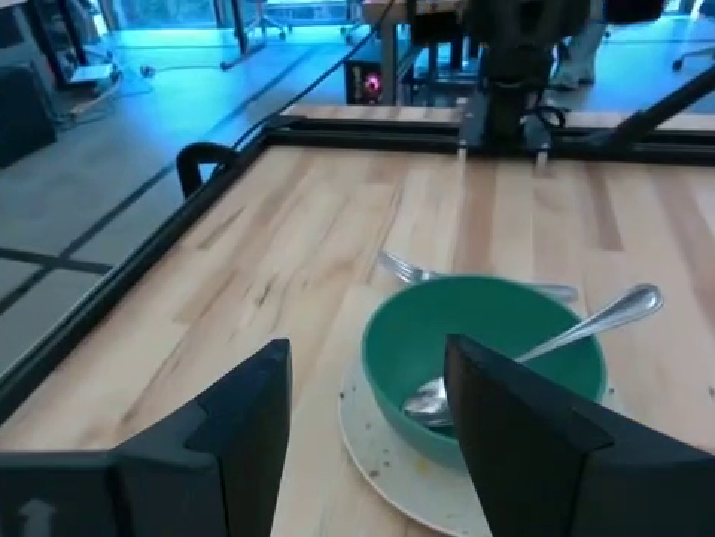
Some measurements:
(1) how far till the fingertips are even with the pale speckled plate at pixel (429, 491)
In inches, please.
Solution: Around 5.7 in forward.
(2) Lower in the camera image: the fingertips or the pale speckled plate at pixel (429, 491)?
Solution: In the camera image, the pale speckled plate at pixel (429, 491) appears lower than the fingertips.
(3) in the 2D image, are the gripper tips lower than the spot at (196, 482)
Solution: No.
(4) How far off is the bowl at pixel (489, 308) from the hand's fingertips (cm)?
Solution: I estimate 28.4 cm.
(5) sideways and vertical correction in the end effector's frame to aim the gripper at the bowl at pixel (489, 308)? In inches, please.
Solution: Go 4.6 in right and 3.7 in down.
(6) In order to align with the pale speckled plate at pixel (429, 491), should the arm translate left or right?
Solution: Looks like right.
